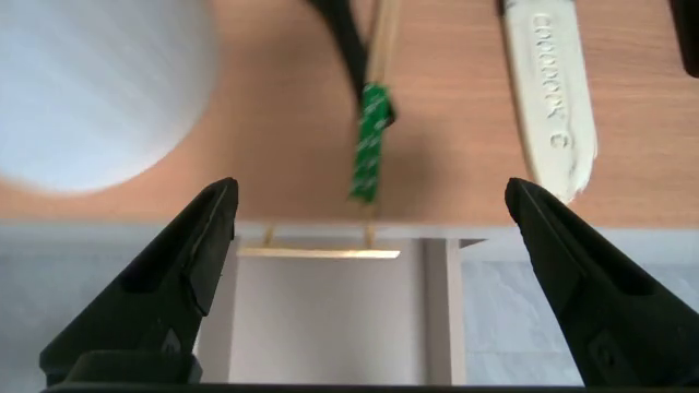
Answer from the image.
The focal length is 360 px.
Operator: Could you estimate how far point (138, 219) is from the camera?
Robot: 20.9 centimeters
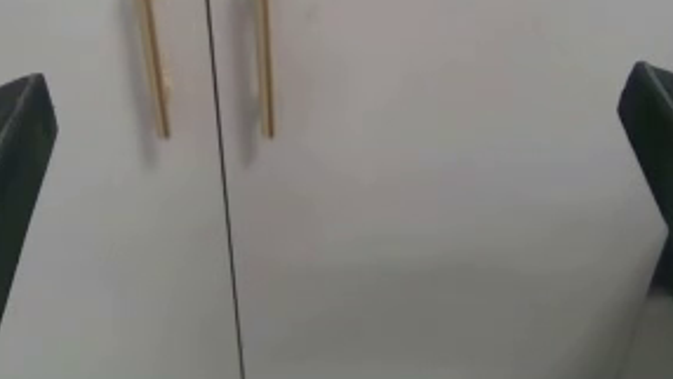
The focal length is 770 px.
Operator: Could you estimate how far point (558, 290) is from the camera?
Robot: 75.1 centimeters
